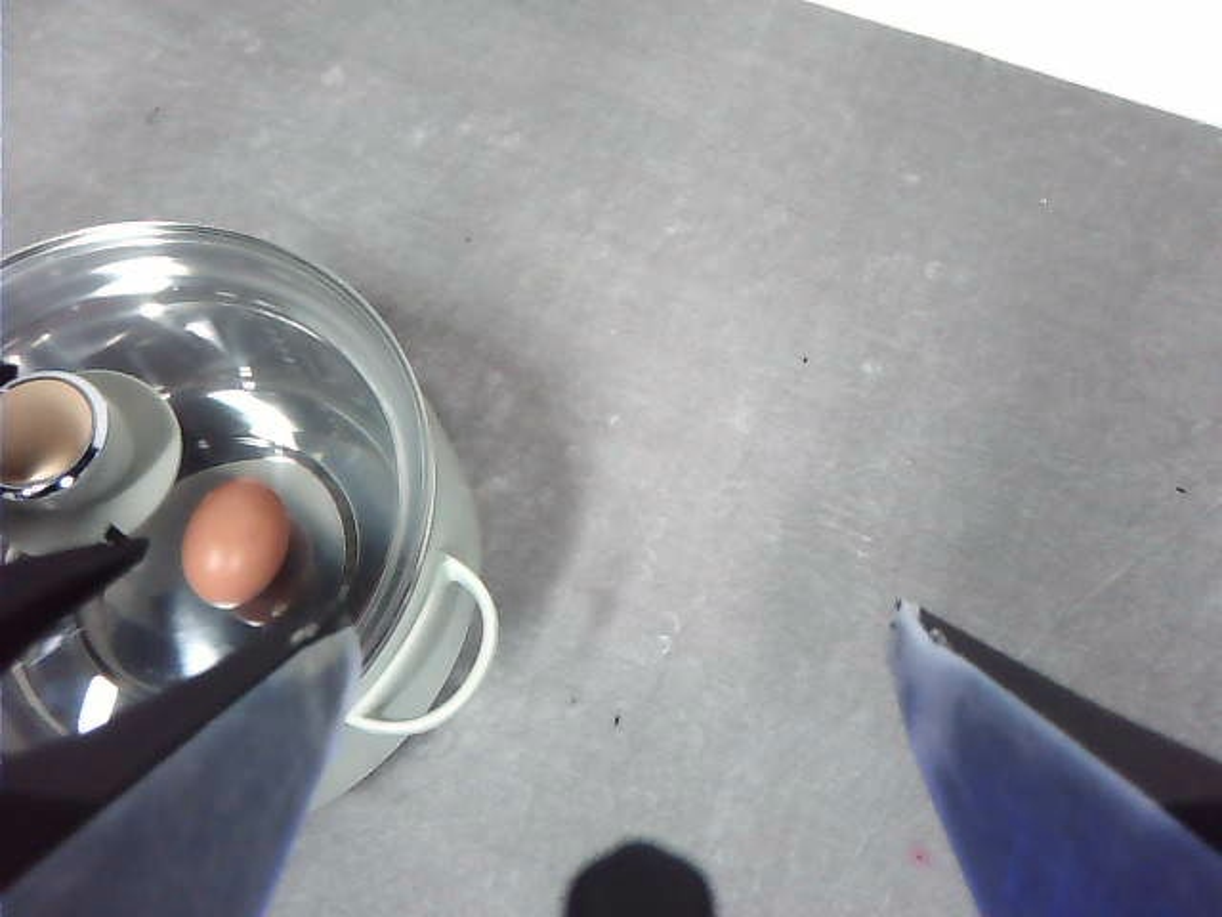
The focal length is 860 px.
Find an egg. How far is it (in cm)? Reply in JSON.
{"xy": [235, 541], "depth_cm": 38.3}
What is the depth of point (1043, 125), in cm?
59.5
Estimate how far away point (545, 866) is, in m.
0.086
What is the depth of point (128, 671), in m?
0.408
